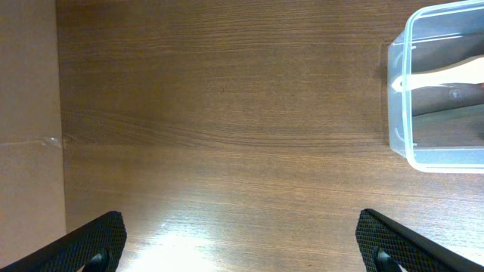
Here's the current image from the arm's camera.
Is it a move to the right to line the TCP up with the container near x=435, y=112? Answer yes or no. yes
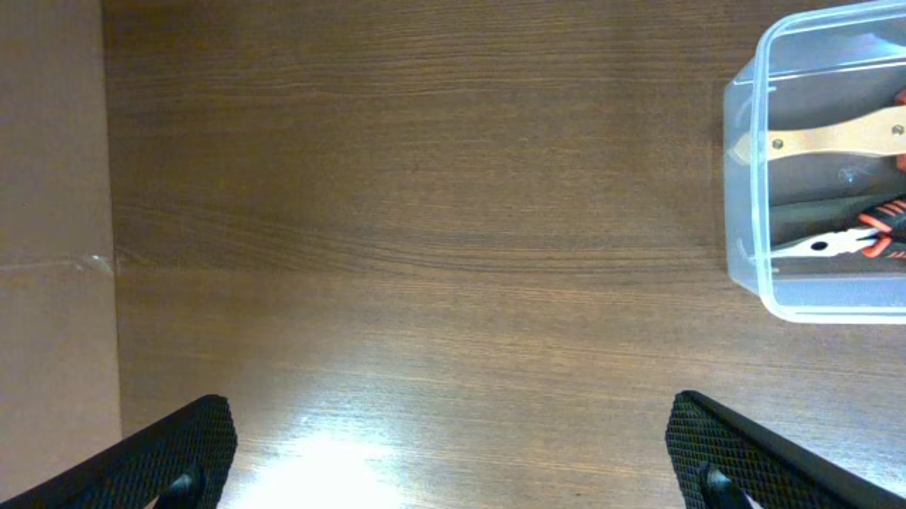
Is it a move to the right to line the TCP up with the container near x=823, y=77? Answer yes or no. yes
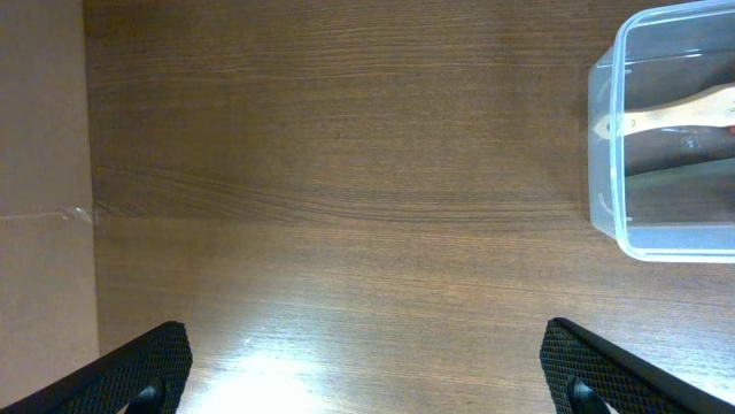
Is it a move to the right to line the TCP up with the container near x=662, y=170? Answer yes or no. yes
